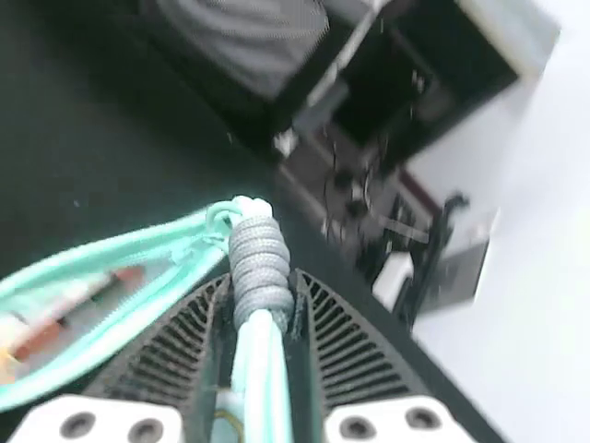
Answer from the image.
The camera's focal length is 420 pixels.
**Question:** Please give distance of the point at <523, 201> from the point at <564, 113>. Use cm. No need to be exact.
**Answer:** 31 cm

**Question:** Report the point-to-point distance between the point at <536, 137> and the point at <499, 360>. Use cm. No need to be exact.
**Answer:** 72 cm

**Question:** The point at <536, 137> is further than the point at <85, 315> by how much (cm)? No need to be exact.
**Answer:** 87 cm

